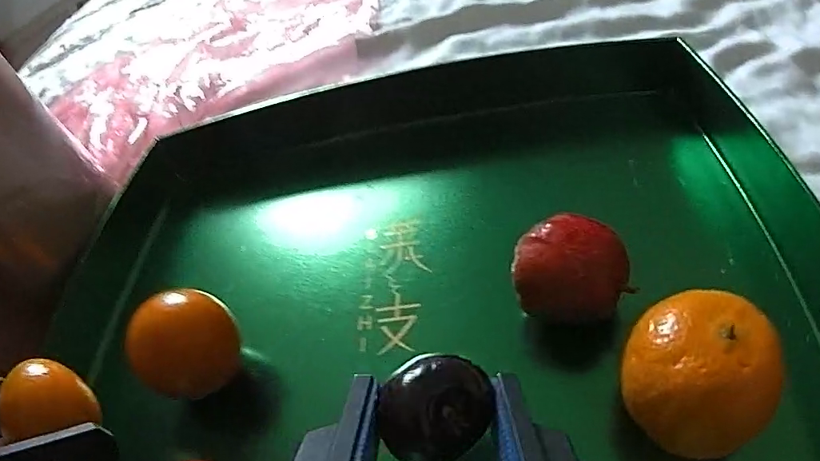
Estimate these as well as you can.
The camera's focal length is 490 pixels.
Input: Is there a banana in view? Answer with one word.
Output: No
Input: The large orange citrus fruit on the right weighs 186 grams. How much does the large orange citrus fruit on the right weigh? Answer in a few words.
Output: 186 grams
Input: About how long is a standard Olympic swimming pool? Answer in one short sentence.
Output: A standard Olympic swimming pool is 50 metres long.
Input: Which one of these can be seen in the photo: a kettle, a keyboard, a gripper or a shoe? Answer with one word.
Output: Gripper
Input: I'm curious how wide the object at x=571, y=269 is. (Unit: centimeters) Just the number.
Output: 3.6
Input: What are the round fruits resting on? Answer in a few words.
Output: A shiny green tray
